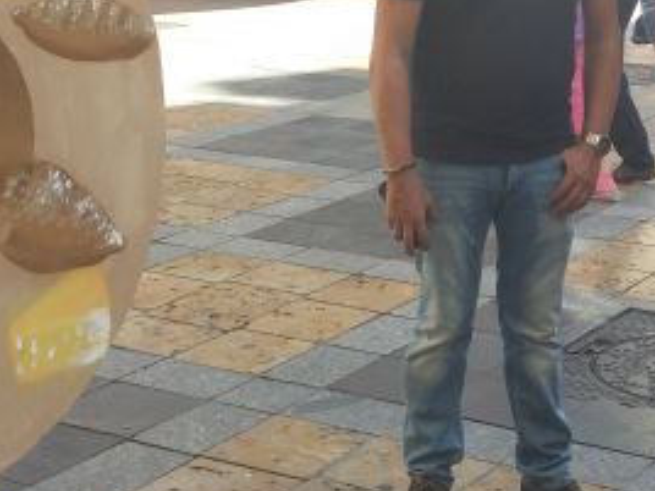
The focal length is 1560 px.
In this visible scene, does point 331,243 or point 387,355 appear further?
point 331,243

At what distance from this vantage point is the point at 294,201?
7599 millimetres

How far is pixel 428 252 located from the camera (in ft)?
12.4

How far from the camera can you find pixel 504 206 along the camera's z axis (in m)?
3.76

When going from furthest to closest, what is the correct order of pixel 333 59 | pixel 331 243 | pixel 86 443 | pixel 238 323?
pixel 333 59 → pixel 331 243 → pixel 238 323 → pixel 86 443

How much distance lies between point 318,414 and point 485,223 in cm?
124

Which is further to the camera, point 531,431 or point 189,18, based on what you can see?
point 189,18

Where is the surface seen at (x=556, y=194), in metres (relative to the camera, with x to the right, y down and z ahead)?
(0.55, -0.12, 3.75)

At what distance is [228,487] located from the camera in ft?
14.1

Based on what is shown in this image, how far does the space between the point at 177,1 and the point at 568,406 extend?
11.5 metres

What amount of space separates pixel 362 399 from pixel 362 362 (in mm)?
346

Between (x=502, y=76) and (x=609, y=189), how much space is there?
13.7 ft

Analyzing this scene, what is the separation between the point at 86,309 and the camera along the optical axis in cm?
232

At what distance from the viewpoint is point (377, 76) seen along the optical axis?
12.0ft

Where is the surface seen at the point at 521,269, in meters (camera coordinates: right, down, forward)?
(0.48, 0.06, 3.83)

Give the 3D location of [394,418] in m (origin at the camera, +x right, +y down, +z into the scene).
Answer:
(0.21, 0.53, 4.77)

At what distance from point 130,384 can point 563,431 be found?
1.70 meters

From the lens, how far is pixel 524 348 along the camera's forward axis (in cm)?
389

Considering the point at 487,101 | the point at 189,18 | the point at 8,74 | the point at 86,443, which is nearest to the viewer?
the point at 8,74

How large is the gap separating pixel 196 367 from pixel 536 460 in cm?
163

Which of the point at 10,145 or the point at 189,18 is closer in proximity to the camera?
the point at 10,145

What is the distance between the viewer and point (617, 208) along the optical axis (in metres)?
7.40

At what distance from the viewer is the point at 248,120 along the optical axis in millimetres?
9633
